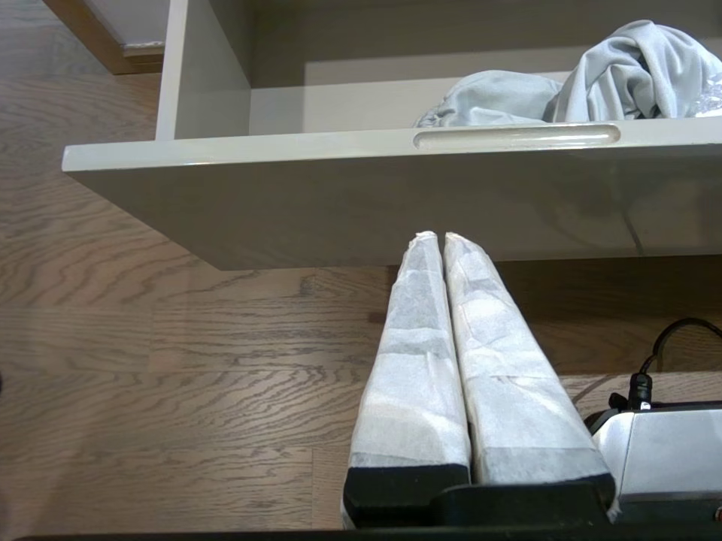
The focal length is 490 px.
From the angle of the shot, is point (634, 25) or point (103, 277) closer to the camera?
point (634, 25)

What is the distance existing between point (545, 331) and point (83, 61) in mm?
1130

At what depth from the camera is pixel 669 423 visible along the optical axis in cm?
55.2

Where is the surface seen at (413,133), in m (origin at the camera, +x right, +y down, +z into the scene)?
(0.031, -0.082, 0.291)

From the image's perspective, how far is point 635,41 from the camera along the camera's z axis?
42.0cm

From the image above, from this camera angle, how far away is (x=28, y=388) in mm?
932

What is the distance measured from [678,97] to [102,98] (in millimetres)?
1089

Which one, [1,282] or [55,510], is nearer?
[55,510]

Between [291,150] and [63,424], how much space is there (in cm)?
85.1

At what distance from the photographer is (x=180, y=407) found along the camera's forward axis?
2.886 ft

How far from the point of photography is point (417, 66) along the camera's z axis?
21.68 inches

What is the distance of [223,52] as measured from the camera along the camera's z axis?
1.586 ft

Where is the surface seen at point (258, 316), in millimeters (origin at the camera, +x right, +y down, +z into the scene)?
(-186, 85, 910)

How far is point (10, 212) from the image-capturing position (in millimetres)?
1041

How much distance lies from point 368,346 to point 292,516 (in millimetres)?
306

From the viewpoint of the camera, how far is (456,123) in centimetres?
45.9

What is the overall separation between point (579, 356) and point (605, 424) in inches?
11.00

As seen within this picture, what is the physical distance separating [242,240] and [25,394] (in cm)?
76.0

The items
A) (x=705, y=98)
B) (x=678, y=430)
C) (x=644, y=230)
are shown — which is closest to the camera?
(x=644, y=230)

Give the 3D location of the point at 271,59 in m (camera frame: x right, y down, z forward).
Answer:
(-0.102, -0.243, 0.575)

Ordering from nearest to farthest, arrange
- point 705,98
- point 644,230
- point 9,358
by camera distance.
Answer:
1. point 644,230
2. point 705,98
3. point 9,358

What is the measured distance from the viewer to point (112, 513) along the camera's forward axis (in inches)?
33.44
